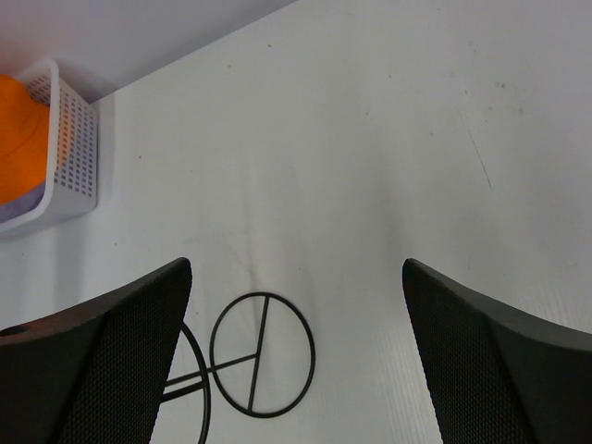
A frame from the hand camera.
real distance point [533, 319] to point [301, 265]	0.352 metres
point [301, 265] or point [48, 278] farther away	point [48, 278]
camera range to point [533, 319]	0.088 metres
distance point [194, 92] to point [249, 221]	0.241 metres
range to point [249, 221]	0.477 metres
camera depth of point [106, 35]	0.539 metres
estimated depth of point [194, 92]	0.564 metres
